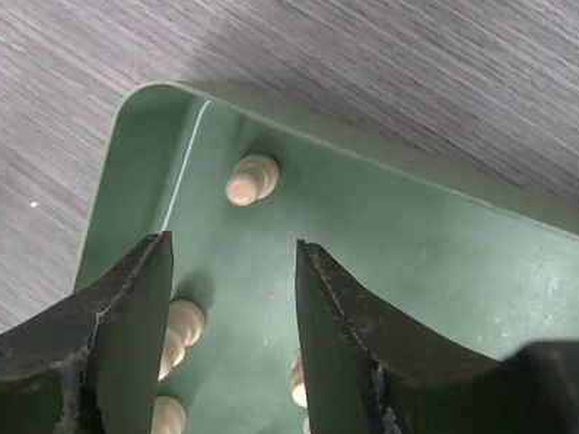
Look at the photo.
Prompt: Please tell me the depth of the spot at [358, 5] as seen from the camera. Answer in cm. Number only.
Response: 18.4

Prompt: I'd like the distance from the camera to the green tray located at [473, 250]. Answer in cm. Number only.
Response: 19.8

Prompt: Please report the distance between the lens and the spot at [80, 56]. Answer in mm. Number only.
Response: 203

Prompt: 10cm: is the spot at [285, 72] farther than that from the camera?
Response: Yes

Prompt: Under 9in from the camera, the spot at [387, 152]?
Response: Yes

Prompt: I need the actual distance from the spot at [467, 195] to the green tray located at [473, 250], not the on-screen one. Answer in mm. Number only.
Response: 63

